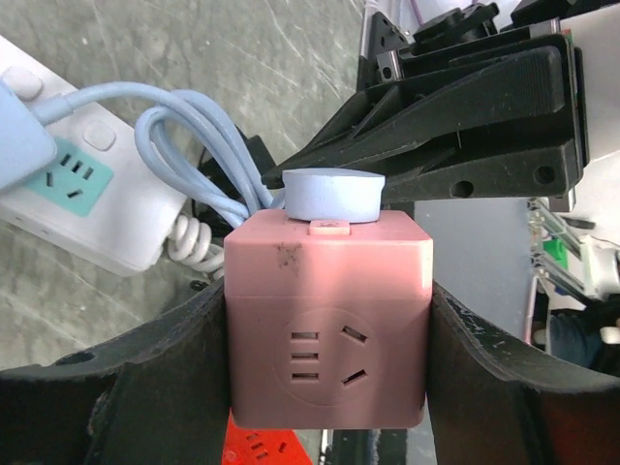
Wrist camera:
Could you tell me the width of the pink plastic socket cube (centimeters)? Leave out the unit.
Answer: 5.5
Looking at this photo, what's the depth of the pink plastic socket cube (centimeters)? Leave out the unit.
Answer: 11.4
